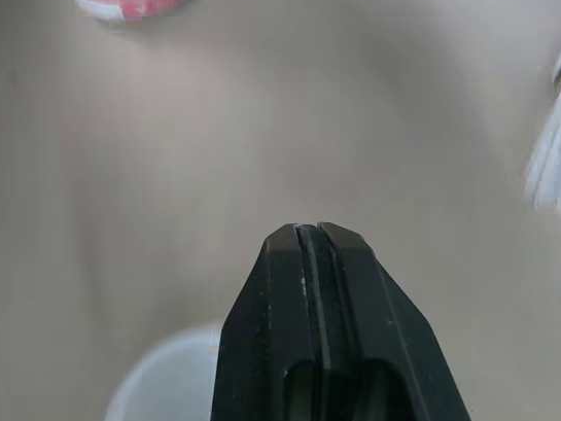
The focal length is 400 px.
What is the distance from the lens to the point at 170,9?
0.613 feet

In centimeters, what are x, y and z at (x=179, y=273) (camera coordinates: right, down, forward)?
(-3.6, 2.3, 14.5)

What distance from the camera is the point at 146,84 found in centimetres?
17.3

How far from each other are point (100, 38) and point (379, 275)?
173 millimetres

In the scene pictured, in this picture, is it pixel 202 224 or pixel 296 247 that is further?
pixel 202 224

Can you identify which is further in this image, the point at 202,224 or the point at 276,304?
the point at 202,224

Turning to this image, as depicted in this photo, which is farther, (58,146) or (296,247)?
(58,146)

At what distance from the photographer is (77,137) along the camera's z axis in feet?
0.534

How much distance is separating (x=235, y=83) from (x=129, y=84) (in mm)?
46

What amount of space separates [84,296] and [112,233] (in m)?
0.024

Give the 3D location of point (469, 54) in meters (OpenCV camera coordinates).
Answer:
(0.088, -0.072, 0.185)

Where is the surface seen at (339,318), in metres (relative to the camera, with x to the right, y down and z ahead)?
(0.009, 0.017, 0.063)

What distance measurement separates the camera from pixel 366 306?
6.3 cm

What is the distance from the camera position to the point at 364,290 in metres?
0.066

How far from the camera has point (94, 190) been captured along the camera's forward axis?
155mm

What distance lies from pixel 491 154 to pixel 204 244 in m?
0.123

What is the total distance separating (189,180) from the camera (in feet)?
0.519

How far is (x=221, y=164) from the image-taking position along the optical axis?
0.161 m

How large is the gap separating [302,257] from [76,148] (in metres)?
0.127

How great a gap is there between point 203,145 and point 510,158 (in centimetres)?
12.8

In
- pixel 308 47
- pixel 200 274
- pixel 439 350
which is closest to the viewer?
pixel 439 350

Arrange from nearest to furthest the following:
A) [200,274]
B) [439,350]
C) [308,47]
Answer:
[439,350]
[200,274]
[308,47]

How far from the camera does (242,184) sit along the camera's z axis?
0.519 feet
